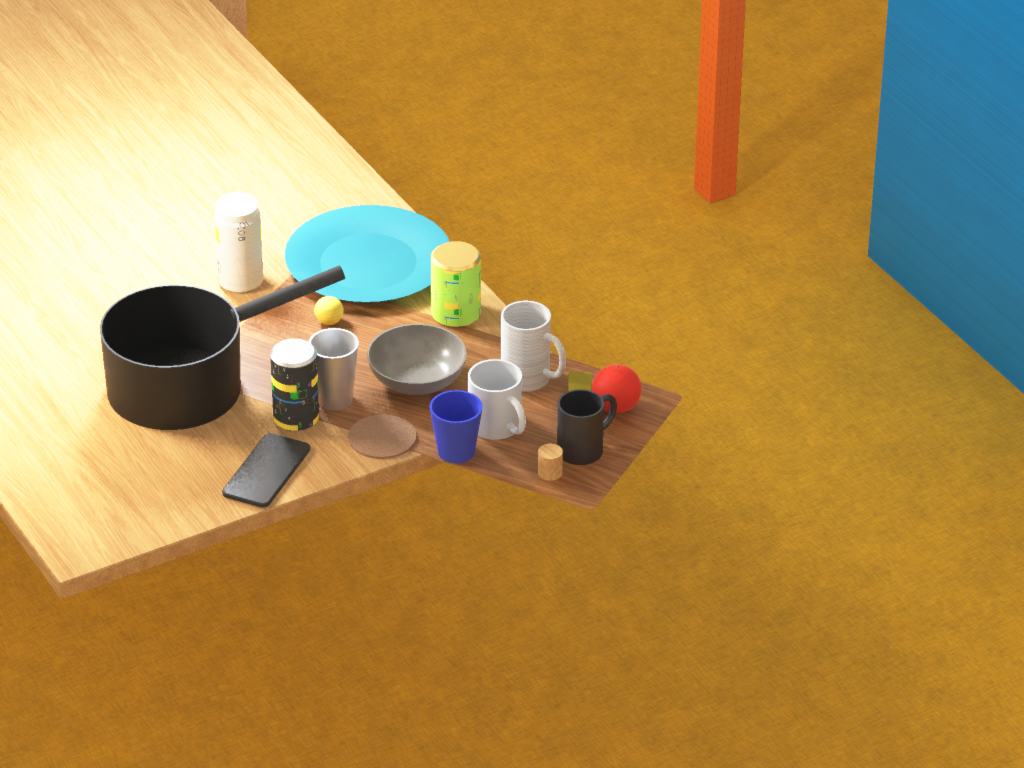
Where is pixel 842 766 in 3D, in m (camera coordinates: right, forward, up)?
(0.520, 5.604, -0.602)

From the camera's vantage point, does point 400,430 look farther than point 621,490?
No

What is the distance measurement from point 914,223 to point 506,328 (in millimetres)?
1598

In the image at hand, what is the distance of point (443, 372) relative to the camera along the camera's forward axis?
519.4cm

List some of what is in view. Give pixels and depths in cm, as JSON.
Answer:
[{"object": "cup", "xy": [456, 424], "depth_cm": 497.8}, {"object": "pot", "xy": [182, 351], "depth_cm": 523.3}]

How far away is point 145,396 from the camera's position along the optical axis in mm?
5058

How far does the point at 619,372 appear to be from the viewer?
16.717 feet

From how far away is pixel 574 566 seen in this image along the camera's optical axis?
598.5 cm

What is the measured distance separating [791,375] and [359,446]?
5.035 feet

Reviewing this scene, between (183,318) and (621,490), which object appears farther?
(621,490)

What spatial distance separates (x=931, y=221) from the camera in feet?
21.187

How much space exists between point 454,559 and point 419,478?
0.225 m

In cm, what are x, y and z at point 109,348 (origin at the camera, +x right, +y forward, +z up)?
(-57.1, 505.3, 5.0)

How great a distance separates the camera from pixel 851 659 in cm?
580.4

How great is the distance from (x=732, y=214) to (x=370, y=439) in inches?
74.50

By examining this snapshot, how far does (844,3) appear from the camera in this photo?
742.4 cm

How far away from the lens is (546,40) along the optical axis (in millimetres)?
7303
